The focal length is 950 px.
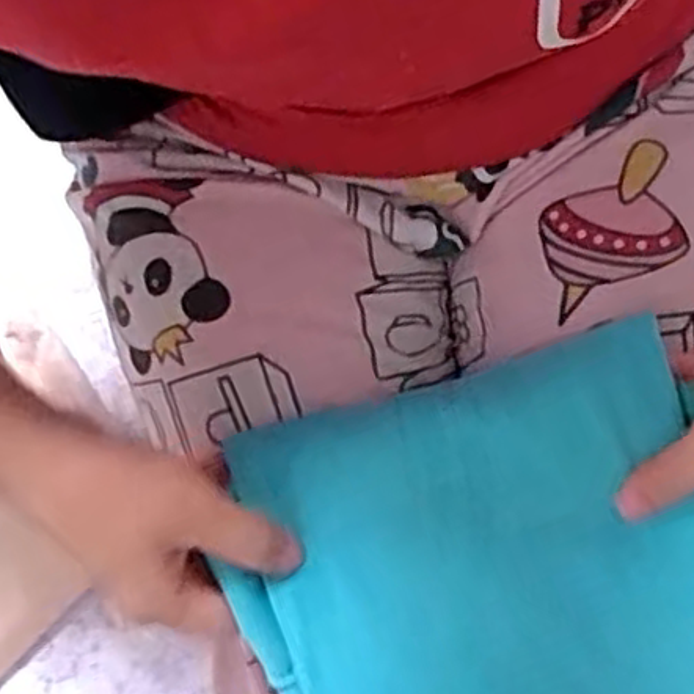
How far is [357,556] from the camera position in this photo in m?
0.392

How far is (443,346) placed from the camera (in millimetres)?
471

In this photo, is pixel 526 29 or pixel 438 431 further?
pixel 438 431

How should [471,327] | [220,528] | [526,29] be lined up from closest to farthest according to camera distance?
[526,29], [220,528], [471,327]

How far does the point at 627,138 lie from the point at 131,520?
26.3 centimetres

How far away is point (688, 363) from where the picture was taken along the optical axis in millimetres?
396

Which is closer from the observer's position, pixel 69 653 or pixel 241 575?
pixel 241 575

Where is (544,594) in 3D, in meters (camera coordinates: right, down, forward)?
(0.079, 0.098, 0.368)

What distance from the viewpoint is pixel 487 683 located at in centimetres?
36.7

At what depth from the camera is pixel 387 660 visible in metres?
0.381

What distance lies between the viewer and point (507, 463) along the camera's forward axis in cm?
38.1

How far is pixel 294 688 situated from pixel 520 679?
9.5cm

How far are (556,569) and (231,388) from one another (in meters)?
0.166

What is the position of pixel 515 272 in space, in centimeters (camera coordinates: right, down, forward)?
(8.0, -3.5, 43.4)

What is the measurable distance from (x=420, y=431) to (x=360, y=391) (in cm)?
5.8

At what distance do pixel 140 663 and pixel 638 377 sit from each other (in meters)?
0.324

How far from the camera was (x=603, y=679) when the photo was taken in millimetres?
358

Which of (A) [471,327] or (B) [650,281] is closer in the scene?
(B) [650,281]

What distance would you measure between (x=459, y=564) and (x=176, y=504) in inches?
4.35

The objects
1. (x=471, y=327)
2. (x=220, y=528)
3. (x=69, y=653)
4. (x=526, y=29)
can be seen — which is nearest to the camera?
(x=526, y=29)

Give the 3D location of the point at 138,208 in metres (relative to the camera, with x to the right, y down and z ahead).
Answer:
(-0.093, -0.065, 0.465)

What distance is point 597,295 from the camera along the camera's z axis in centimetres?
40.9

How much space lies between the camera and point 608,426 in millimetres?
376
